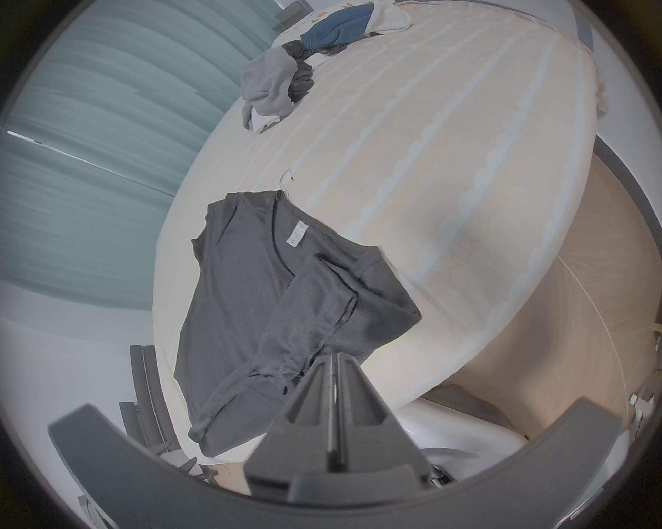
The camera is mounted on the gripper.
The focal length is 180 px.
Question: Given point (372, 189) and point (274, 237), return the one farther from the camera.
Answer: point (274, 237)

Question: Which is more close to camera, point (268, 232) or point (256, 138)?
Answer: point (268, 232)

Question: Given point (387, 156) and point (283, 206), return the one closer to the camera.
Answer: point (387, 156)

Question: Report the depth value at point (423, 116).
Answer: approximately 162 millimetres

Question: Calculate the distance from point (387, 156) to point (256, 138).
Answer: approximately 391 millimetres

Question: Work out how far point (372, 189) is from point (274, 237).
Answer: approximately 146 millimetres

